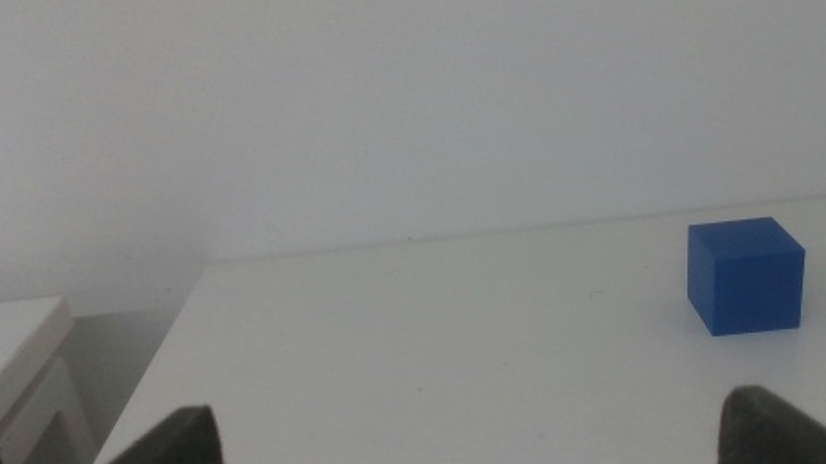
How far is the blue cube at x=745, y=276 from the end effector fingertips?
378 mm.

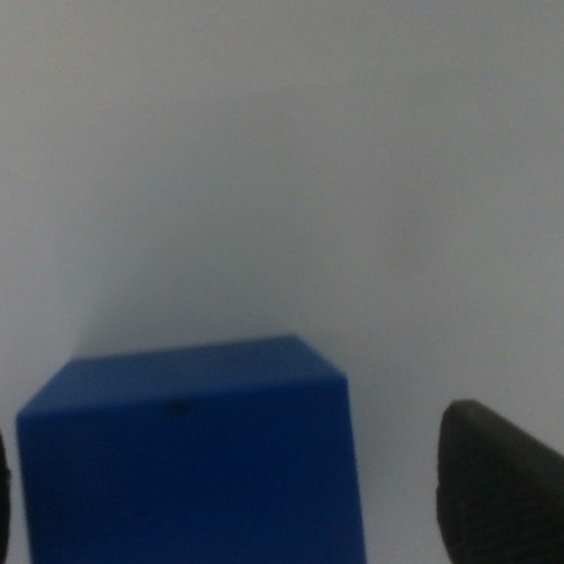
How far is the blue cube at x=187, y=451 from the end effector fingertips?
8 mm.

